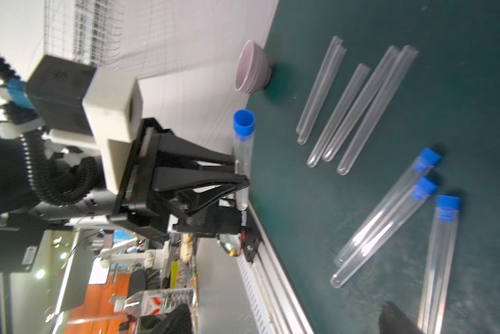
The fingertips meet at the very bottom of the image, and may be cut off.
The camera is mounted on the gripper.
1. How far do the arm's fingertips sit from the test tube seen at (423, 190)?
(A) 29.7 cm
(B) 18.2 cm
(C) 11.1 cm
(B)
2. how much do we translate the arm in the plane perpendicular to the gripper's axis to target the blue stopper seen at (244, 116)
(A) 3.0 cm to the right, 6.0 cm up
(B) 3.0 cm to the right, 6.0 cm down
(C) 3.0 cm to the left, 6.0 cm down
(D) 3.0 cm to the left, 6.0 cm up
(D)
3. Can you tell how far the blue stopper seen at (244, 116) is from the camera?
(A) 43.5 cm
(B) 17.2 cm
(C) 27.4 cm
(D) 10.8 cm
(B)
